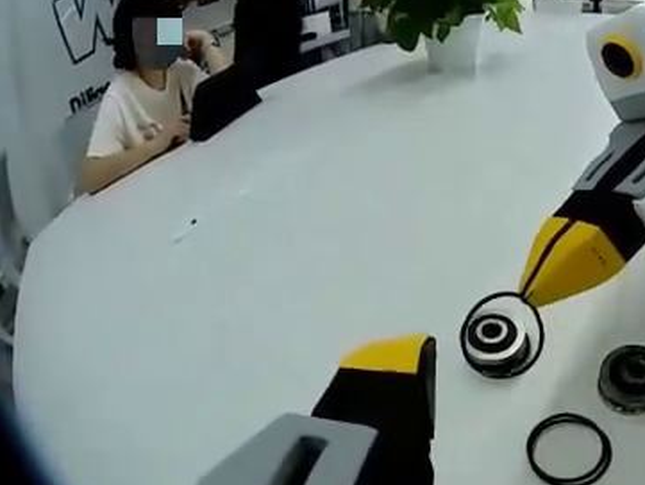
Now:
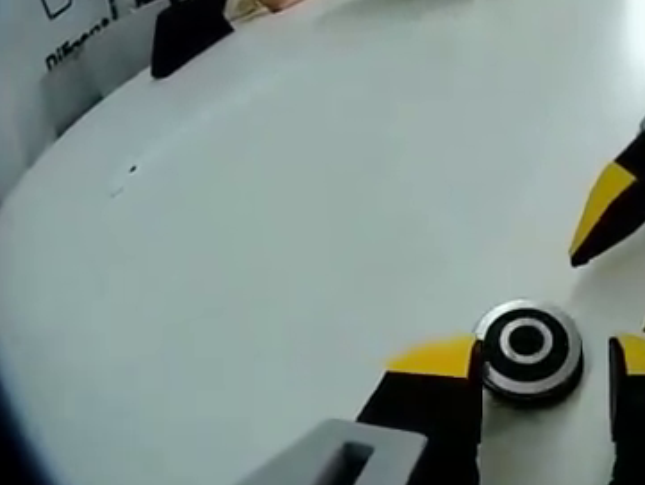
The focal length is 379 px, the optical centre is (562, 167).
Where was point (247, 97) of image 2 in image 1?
[289, 167]
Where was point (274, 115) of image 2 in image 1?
[316, 183]
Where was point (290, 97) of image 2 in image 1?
[328, 169]
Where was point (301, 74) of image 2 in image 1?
[333, 149]
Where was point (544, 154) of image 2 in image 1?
[522, 213]
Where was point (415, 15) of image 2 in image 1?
[425, 94]
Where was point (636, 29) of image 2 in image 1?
hidden
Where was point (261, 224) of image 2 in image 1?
[318, 264]
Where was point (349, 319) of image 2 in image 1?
[386, 321]
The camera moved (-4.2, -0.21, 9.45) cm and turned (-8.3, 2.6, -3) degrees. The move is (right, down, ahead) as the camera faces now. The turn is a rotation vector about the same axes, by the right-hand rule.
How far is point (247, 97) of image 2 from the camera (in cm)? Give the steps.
In image 1: (289, 167)
Lens distortion: too large to triangulate
Estimated depth ≈ 31.3 cm
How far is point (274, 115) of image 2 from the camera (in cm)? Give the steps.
In image 1: (316, 183)
Lens distortion: too large to triangulate
Estimated depth ≈ 28.4 cm
